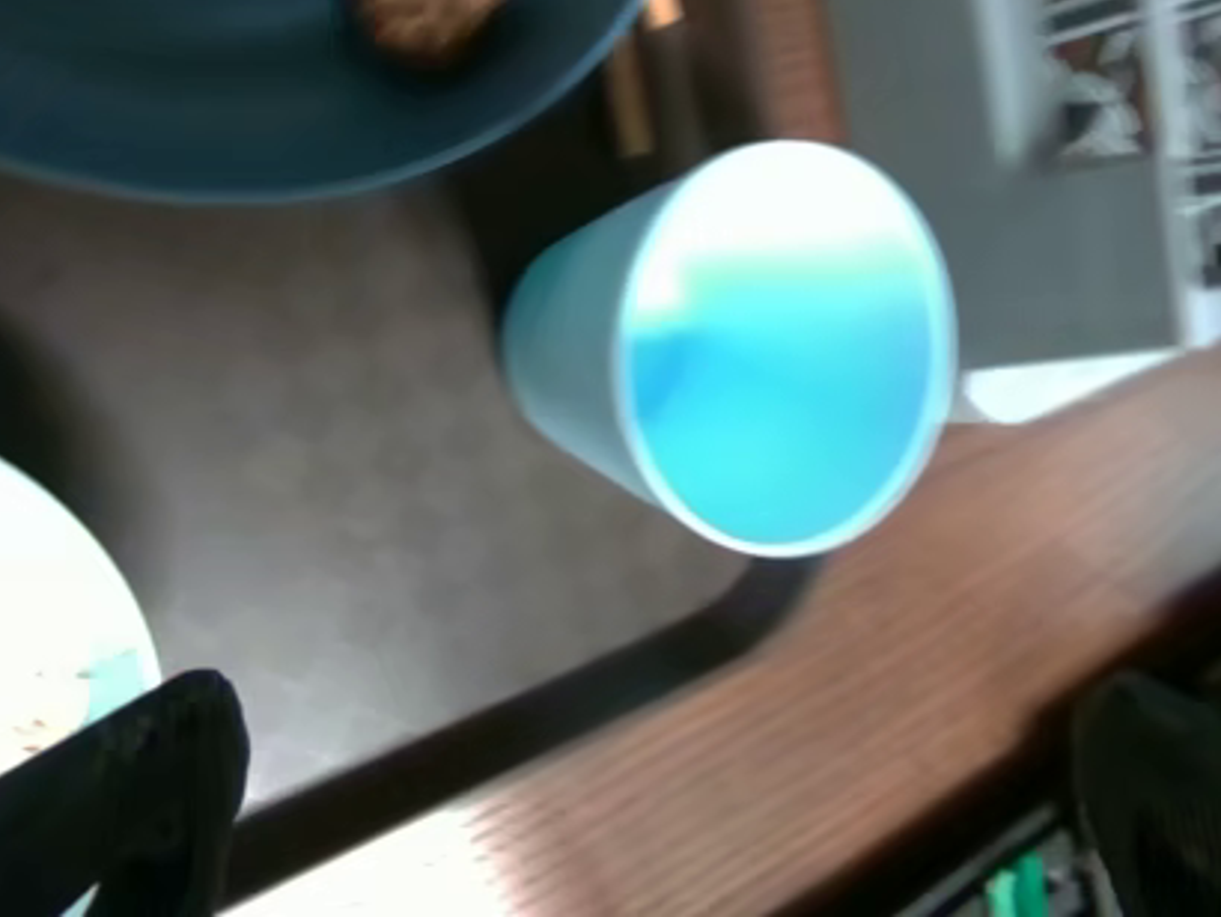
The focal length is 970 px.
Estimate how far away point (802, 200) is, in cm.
19.1
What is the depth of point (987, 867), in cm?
30.8
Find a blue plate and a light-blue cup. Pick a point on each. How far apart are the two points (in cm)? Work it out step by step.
Blue plate: at (61, 7), depth ≈ 18.8 cm
Light-blue cup: at (731, 364), depth ≈ 24.3 cm
Offset in the image plane ≈ 15.2 cm
Depth offset = 24.3 - 18.8 = 5.5 cm
Distance = √(offset in the image plane² + depth offset²) = √(15.2² + 5.5²) = 16.2 cm
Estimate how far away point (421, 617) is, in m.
0.233
